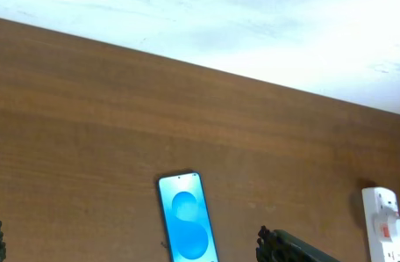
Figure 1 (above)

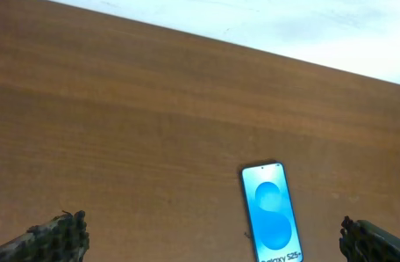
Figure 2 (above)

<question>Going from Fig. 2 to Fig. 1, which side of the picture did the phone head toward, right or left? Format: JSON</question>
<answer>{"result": "left"}</answer>
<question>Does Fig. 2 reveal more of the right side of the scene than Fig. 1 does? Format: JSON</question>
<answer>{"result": "no"}</answer>
